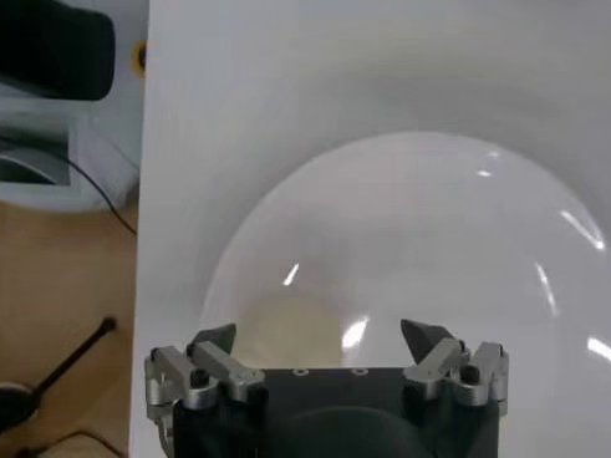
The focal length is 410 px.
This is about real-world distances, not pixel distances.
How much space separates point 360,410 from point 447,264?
194mm

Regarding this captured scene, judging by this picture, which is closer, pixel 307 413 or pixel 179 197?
pixel 307 413

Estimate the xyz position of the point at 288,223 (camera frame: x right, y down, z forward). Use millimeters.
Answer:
(-12, -4, 288)

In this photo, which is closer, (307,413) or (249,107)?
(307,413)

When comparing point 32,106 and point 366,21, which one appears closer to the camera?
point 366,21

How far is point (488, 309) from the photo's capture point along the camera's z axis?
0.308 metres

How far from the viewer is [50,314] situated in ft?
3.305

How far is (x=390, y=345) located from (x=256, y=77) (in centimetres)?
22.3

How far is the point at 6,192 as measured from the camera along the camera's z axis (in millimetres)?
799

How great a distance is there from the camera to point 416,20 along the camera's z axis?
12.18 inches

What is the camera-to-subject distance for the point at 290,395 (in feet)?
0.492

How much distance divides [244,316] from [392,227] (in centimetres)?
12.5

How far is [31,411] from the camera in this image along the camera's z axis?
986 millimetres

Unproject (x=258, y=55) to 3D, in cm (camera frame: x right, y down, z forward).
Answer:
(-3.5, -12.8, 30.5)

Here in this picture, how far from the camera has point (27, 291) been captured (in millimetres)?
1005

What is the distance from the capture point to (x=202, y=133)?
0.304 m

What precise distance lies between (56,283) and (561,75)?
3.610 ft

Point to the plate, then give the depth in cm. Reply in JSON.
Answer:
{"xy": [436, 250], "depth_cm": 30.5}
